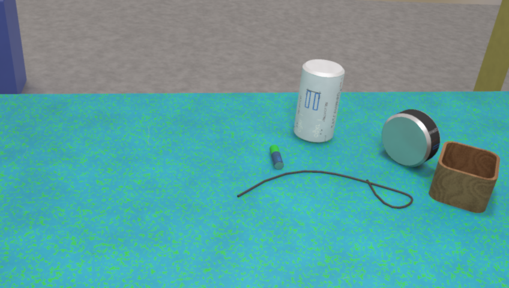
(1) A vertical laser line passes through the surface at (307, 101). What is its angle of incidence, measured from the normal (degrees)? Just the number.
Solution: 90
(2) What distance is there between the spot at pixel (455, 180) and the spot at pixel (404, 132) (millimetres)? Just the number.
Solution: 111
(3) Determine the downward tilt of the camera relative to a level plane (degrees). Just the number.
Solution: 30
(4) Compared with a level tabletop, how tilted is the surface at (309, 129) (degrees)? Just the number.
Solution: 90
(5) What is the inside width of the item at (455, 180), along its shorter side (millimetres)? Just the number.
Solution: 70
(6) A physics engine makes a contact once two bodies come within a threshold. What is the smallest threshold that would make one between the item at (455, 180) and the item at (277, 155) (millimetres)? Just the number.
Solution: 211
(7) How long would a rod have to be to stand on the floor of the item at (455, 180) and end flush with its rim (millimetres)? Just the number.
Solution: 50
